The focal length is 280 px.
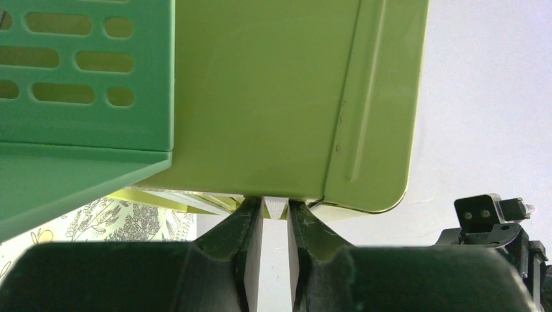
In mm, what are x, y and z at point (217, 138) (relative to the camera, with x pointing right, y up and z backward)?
(-24, 8, -113)

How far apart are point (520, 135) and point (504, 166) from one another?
5.7 centimetres

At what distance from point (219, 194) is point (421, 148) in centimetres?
45.0

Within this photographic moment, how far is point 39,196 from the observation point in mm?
60

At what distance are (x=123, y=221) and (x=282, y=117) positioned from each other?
7.66 inches

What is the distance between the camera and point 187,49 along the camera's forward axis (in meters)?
0.12

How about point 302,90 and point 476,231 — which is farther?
point 476,231

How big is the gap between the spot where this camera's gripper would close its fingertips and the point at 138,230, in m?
0.18

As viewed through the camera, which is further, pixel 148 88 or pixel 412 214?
pixel 412 214

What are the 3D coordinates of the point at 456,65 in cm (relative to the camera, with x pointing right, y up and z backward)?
(28.9, 15.1, -44.6)

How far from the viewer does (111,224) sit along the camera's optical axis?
220 millimetres

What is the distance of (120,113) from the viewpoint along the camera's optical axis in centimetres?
10.2

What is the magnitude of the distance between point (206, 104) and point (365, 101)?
0.07 m

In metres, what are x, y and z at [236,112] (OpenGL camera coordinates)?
(-0.017, 0.019, -0.114)

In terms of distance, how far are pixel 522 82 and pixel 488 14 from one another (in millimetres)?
124

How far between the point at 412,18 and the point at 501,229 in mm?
244

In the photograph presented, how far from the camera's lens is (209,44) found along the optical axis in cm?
11.6

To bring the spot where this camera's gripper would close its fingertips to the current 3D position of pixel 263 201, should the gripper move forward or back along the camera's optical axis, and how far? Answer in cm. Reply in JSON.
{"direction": "back", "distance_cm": 2.8}

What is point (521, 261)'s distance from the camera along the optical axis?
0.772ft

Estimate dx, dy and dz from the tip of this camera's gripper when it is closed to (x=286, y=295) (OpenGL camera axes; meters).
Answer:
(0.020, -0.244, -0.387)

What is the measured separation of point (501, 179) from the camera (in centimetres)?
48.2

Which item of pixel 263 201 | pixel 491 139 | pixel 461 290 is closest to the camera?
pixel 461 290

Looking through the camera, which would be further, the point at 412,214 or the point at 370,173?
the point at 412,214

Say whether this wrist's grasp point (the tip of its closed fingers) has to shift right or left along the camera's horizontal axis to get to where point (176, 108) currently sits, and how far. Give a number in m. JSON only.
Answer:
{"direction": "left", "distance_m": 0.039}

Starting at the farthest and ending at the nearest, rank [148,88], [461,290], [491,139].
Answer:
1. [491,139]
2. [148,88]
3. [461,290]

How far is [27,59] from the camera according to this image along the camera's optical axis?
0.10m

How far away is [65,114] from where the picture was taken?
0.10 m
